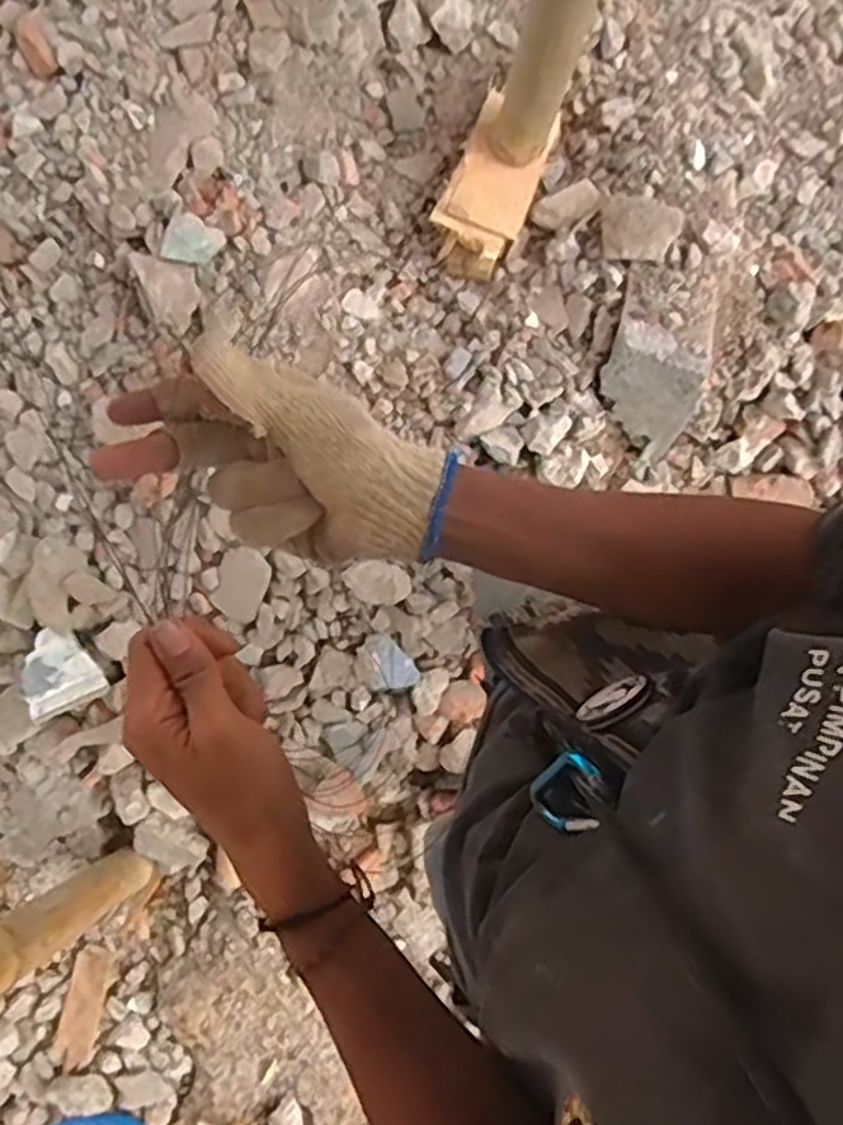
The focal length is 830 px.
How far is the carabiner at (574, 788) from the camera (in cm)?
39.4
